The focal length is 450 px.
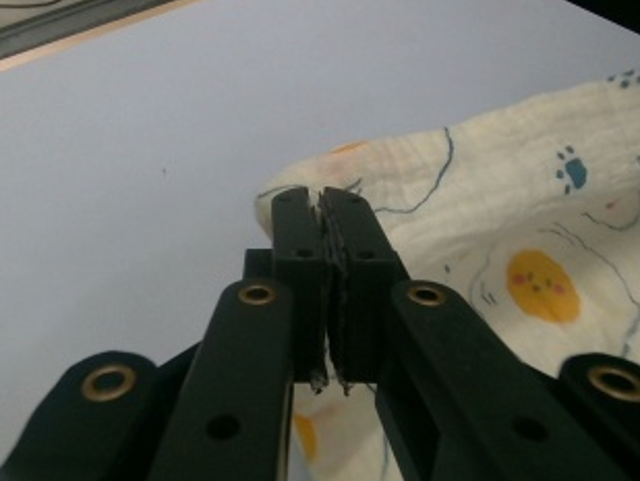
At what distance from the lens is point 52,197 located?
20.8 centimetres

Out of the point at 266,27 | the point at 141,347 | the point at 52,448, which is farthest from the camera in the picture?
the point at 266,27

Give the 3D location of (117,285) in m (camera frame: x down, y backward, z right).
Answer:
(0.019, -0.187, -0.087)

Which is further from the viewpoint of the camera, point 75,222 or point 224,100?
point 224,100

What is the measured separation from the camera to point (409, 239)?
0.127 metres

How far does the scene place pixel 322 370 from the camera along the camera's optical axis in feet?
0.290

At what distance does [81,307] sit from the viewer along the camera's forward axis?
0.587 ft

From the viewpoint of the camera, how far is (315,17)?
1.067 ft

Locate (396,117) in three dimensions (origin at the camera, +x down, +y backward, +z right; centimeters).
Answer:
(-7.4, -27.2, 4.5)

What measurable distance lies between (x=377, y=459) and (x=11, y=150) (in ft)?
0.745

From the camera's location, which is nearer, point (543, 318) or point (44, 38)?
point (543, 318)

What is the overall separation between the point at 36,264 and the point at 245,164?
0.360 feet

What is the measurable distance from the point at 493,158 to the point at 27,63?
0.902ft

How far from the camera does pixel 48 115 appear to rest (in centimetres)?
23.8

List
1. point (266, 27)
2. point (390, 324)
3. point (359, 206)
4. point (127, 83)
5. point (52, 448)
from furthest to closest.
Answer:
point (266, 27), point (127, 83), point (359, 206), point (390, 324), point (52, 448)

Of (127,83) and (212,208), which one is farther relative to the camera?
(127,83)

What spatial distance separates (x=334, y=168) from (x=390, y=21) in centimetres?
24.8

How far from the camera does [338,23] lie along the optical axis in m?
0.323

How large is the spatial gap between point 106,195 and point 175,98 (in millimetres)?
80

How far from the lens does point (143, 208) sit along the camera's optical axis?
212 mm

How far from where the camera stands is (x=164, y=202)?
215mm

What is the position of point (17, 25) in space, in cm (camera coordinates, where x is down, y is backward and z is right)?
(-69.0, -136.1, -97.2)

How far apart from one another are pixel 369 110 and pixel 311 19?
0.336 ft
